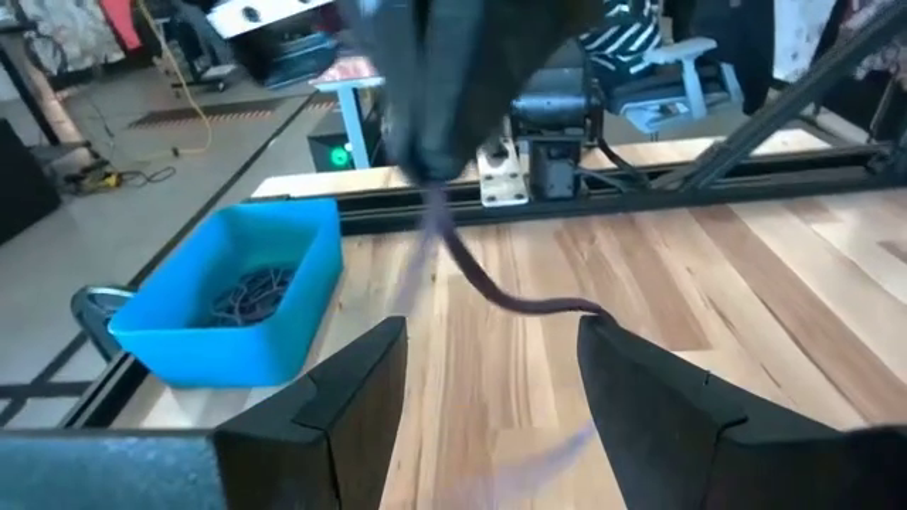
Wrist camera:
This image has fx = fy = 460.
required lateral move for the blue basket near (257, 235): left
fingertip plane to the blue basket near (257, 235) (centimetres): 35.8
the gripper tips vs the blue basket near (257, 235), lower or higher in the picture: lower
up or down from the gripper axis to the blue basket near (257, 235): down
